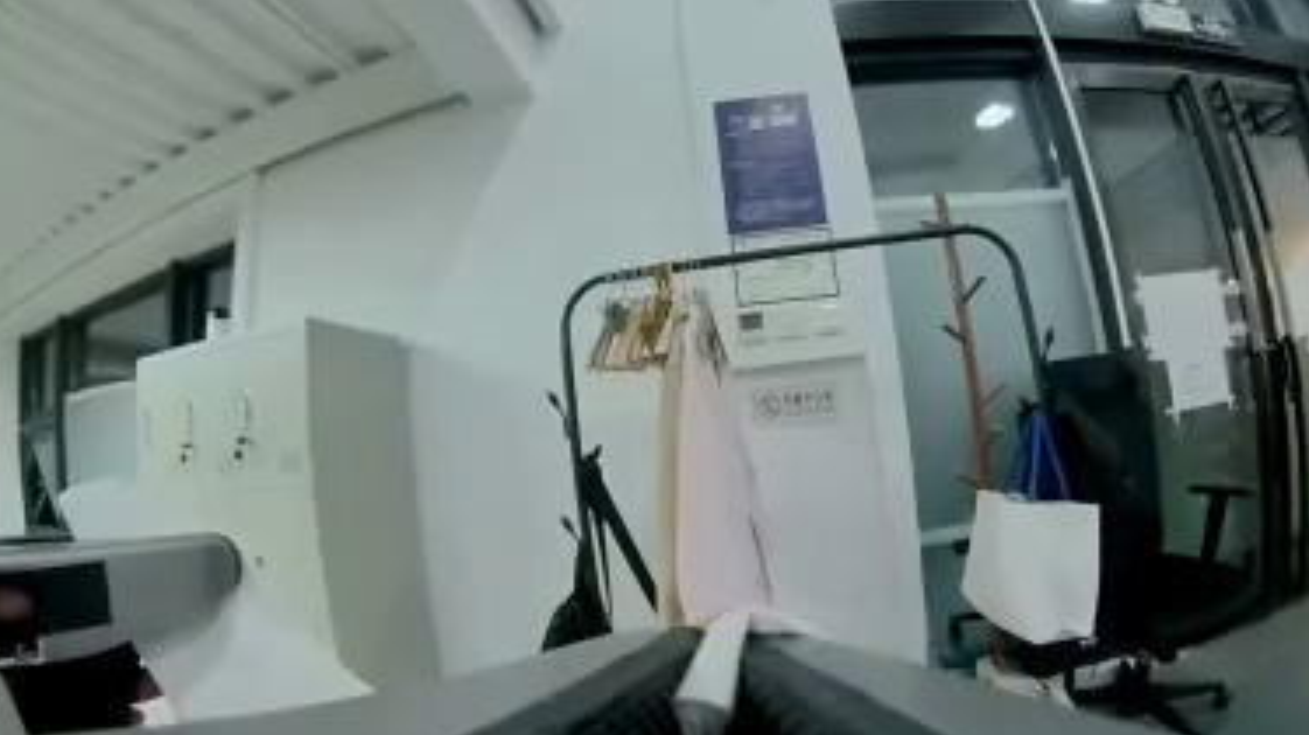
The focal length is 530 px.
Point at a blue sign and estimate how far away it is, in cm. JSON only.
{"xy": [771, 166], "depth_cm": 156.2}
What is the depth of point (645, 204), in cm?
159.9
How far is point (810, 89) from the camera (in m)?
1.576
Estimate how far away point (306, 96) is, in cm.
166.1
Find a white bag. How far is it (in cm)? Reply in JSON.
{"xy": [1034, 558], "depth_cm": 95.6}
